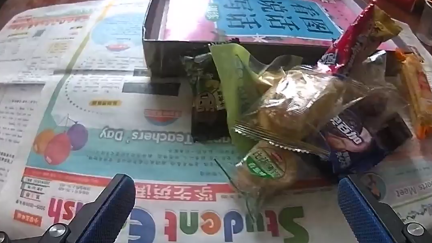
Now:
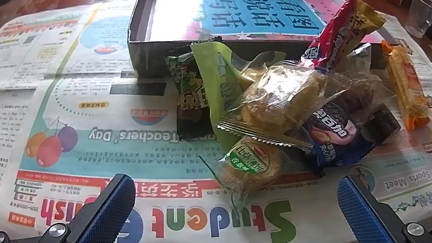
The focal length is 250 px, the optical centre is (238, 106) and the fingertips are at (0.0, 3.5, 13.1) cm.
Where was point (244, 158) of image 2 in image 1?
[261, 163]
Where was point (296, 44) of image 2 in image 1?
[311, 48]
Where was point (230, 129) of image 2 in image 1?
[247, 133]
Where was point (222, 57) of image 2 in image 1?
[239, 59]
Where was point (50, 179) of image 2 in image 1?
[58, 178]
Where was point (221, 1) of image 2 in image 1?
[235, 1]
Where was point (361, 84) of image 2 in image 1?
[376, 92]
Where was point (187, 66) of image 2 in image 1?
[204, 67]
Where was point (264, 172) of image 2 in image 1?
[280, 178]
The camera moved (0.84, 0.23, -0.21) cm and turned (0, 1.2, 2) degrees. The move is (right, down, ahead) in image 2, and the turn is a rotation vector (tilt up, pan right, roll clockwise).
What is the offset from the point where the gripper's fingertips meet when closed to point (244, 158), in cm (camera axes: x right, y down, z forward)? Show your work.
Same point in image 1: (261, 163)
Lens distortion: small
Without the rotation = (261, 163) rotated by (0, -1.2, -2) degrees = (258, 162)
Shift in x = 258 - 244 = 14 px
Pixels from centre = 258 - 238 = 20 px
Depth = (focal length · move right - pixels from centre · move ahead) / shift = (250 · 0.84 - 20 · (-0.21)) / 14 = (210 - (-4.2)) / 14 = 214.2 / 14 = 15.3 cm
Right of the camera = (x - centre x) · depth / focal length = (244 - 238) · 15.3 / 250 = 0.4 cm
Down from the camera = (y - centre y) · depth / focal length = (158 - 106) · 15.3 / 250 = 3.2 cm
Offset = (right, down, depth) - fingertips = (0.4, 3.2, 15.3) - (0.0, 3.5, 13.1) = (0.4, -0.3, 2.2) cm
Would closing now pinch that exact spot? no
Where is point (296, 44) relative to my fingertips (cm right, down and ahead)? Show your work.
Same point in image 1: (311, 48)
Lens distortion: small
Without the rotation = (311, 48) rotated by (0, -1.2, -2) degrees = (303, 46)
Shift in x = 303 - 296 = 7 px, too small to triangulate
Depth ≈ 22.4 cm
Right of the camera ≈ 5.4 cm
Down from the camera ≈ -5.8 cm
Offset = (right, down, depth) - fingertips = (5.4, -5.8, 22.4) - (0.0, 3.5, 13.1) = (5.4, -9.3, 9.3) cm
Would closing now pinch that exact spot? no
